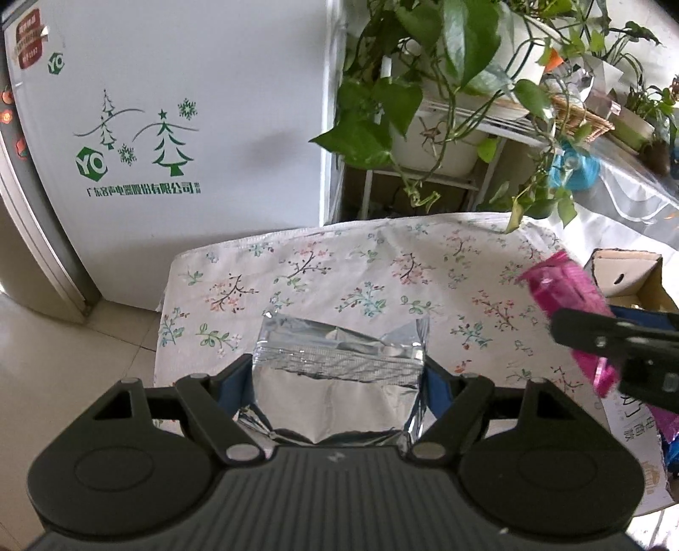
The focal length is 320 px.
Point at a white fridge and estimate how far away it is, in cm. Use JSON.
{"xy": [170, 127], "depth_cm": 29.4}
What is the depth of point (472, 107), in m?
0.289
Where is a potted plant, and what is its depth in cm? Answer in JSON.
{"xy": [433, 140], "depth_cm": 31.0}
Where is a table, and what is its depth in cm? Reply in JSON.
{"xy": [340, 271], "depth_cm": 34.6}
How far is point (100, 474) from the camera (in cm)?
4.1
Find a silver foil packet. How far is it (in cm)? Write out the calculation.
Position in the image: (335, 377)
Endpoints: (251, 380), (420, 385)
Span in the image = sqrt((420 - 251)^2 + (385 - 380)^2) = 169 px
Actual span ≈ 6.9 cm
Depth = focal length * actual span / span in the image = 320 * 6.9 / 169 = 13.1 cm
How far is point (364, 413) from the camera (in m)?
0.116
